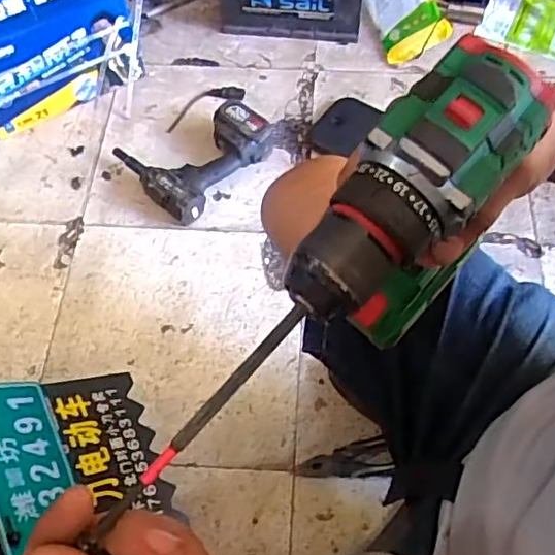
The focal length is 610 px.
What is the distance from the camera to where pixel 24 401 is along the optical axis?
23.48 inches

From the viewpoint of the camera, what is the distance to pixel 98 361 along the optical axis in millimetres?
982

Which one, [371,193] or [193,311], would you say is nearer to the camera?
[371,193]

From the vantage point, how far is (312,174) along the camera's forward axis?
59.0 cm

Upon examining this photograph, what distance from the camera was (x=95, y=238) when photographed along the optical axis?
1084 mm

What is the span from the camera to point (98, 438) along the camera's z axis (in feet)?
2.110

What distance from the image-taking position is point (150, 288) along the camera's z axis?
1.037 m

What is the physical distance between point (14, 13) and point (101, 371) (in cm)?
61.2

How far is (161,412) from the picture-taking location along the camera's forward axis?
94.4cm

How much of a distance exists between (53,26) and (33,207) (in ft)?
1.052

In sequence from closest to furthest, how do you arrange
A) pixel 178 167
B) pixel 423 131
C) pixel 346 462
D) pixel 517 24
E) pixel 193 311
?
1. pixel 423 131
2. pixel 346 462
3. pixel 193 311
4. pixel 178 167
5. pixel 517 24

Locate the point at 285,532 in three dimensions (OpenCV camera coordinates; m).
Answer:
(0.011, 0.354, 0.855)

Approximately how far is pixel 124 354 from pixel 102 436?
1.136 ft

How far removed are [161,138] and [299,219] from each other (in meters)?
0.676

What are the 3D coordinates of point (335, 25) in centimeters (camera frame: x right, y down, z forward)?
(12.3, -53.2, 127.6)

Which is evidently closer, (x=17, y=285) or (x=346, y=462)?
(x=346, y=462)

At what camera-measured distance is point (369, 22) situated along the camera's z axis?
1318 millimetres

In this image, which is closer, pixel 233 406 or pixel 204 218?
pixel 233 406

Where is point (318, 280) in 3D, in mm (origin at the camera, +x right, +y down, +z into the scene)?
(17, 1, 253)

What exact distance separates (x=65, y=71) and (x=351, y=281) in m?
1.068

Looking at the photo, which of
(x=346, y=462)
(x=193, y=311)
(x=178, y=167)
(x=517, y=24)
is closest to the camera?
(x=346, y=462)

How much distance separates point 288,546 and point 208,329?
346 mm

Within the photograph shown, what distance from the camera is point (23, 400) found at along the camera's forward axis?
59.6cm
